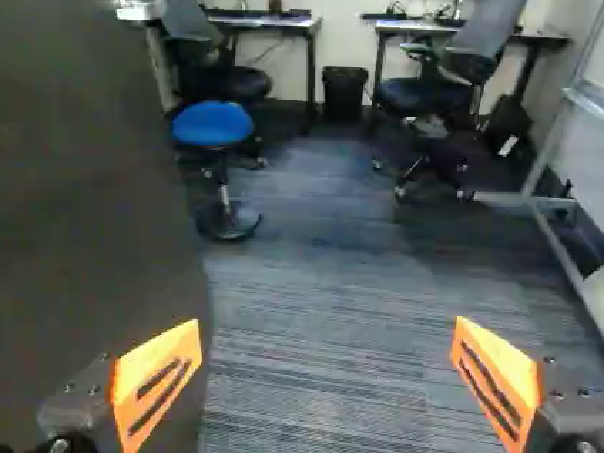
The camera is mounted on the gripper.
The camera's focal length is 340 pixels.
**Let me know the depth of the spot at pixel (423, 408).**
~99.6 cm

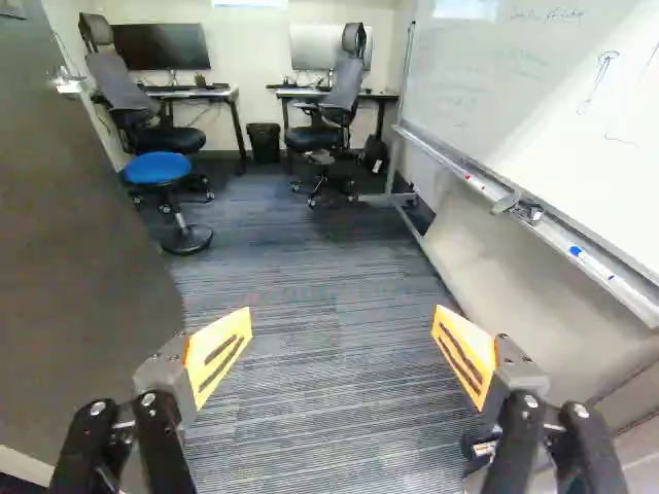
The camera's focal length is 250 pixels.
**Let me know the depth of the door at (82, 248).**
~58.0 cm

